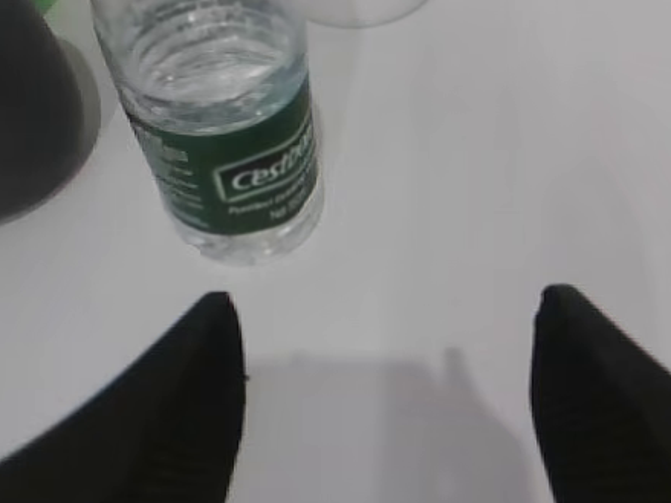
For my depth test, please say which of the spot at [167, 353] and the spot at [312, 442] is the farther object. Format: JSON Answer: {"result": "spot at [312, 442]"}
